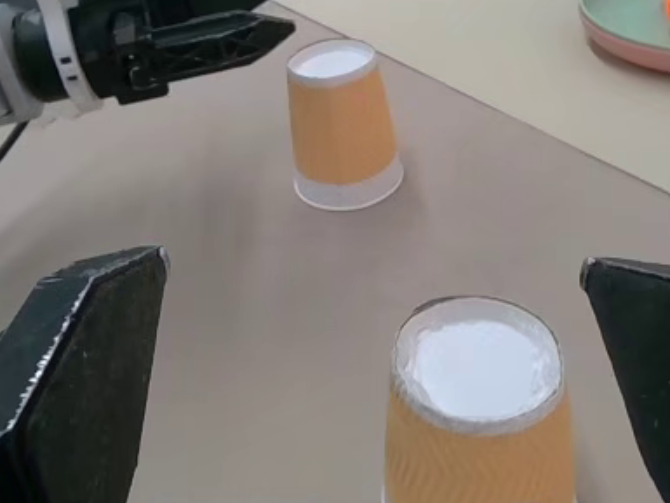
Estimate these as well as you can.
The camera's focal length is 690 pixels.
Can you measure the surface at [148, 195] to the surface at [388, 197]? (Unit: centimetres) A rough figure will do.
17 centimetres.
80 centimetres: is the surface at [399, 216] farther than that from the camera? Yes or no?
No.
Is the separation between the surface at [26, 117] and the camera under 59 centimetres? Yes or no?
Yes.
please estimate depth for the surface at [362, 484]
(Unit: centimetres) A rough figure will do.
28 centimetres.
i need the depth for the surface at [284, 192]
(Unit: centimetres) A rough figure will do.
45 centimetres.
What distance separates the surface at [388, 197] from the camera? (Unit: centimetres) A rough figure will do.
43 centimetres.
